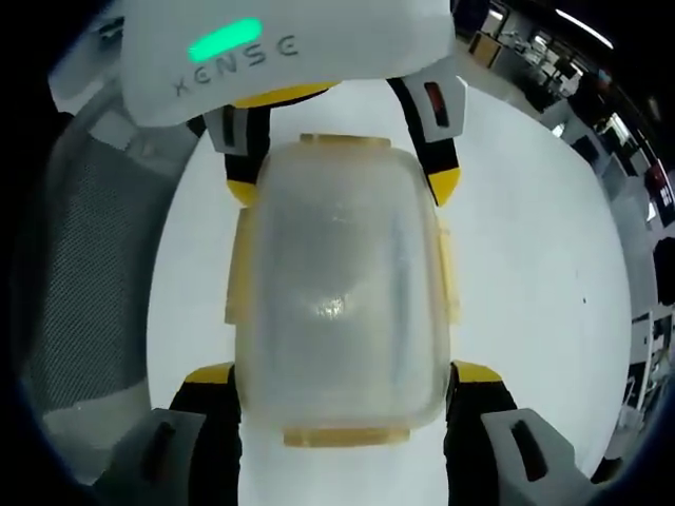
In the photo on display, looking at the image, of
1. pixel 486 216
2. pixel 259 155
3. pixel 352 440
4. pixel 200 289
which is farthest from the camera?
pixel 486 216

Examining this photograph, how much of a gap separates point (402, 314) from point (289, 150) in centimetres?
11.3

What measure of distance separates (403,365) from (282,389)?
5.6 cm

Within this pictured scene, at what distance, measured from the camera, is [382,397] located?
0.087 meters

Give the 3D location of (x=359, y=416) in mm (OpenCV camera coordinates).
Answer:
(9, 73, 84)

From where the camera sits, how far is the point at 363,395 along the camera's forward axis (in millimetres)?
87

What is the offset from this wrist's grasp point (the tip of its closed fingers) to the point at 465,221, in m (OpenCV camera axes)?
(0.120, -0.094, 0.079)

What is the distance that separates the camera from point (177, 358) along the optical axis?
0.477 ft

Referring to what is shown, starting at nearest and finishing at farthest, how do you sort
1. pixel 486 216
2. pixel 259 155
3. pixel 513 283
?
pixel 259 155 → pixel 513 283 → pixel 486 216

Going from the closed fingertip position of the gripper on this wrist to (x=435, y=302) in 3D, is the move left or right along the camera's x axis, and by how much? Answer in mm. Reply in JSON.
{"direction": "right", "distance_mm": 36}

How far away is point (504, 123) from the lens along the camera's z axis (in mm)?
301

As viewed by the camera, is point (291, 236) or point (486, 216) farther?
point (486, 216)

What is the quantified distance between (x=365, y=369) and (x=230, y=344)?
0.122m

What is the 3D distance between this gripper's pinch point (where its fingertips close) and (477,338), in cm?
12.5

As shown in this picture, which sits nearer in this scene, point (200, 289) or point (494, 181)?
point (200, 289)

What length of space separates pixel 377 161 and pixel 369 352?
10.4 centimetres

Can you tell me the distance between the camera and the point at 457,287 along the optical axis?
0.184 meters

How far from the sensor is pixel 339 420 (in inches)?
3.25

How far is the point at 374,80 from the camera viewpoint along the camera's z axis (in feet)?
0.940

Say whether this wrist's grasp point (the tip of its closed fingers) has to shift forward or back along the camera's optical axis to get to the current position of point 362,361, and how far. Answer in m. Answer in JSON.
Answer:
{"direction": "back", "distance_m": 0.036}

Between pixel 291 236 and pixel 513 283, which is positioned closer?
pixel 291 236

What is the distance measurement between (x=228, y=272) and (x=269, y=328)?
10.4 centimetres

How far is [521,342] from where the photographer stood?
17.0 centimetres

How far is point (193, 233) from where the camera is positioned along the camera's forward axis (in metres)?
0.181

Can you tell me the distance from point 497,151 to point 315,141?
1.021 feet

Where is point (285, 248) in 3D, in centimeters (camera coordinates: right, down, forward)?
(-2.7, -0.5, 10.7)

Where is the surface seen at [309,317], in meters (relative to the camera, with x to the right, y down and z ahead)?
(-0.014, 0.027, 0.097)
